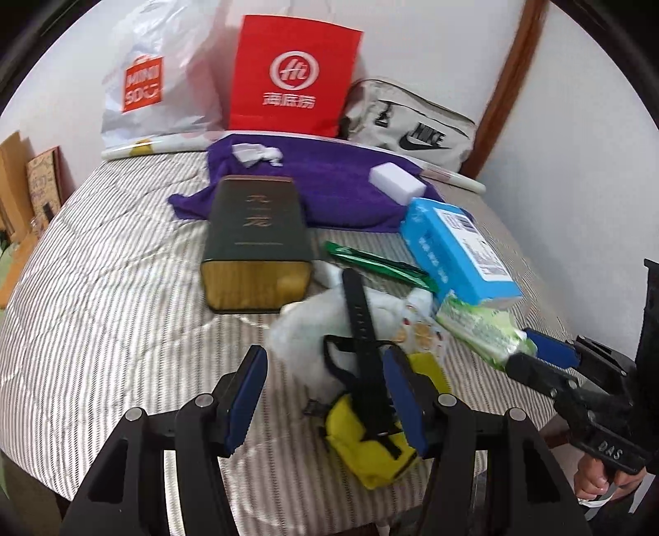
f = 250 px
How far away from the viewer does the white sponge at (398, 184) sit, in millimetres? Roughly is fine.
356 millimeters

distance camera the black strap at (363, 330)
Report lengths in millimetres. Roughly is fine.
181 millimeters

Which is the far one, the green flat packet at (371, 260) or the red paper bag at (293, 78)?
the red paper bag

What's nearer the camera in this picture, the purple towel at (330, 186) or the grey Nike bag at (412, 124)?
the purple towel

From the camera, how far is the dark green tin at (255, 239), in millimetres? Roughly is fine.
168 millimeters

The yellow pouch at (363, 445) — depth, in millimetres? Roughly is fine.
132 millimeters

